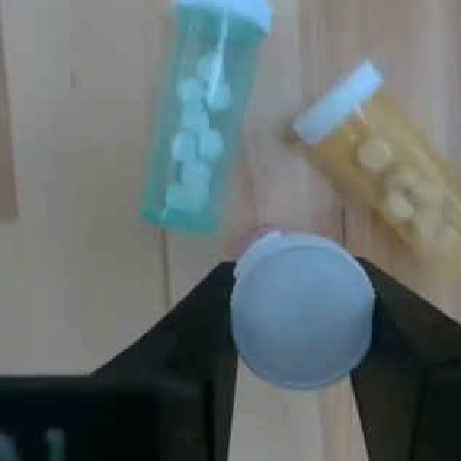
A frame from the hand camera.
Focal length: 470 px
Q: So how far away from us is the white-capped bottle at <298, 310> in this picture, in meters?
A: About 0.082 m.
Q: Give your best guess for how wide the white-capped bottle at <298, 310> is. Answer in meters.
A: Just about 0.025 m.
